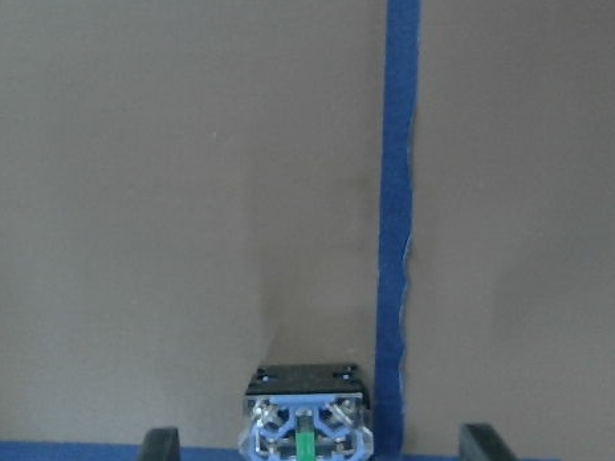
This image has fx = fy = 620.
1. I want to know how far pixel (280, 80) is from the camera. (Unit: inches) Leave out the unit.
7.3
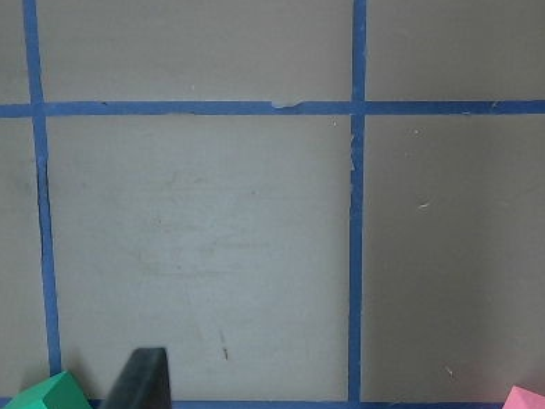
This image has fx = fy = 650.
2. I want to know how far pixel (254, 399) is from the camera. (Unit: inches) Leave out the unit.
20.5
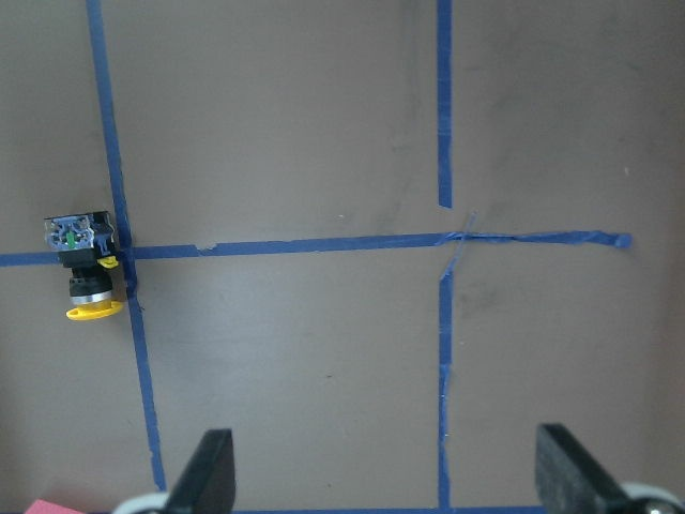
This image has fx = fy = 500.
3. I want to know how far pixel (137, 446) is from the camera. (Unit: inches) Leave out the unit.
16.6
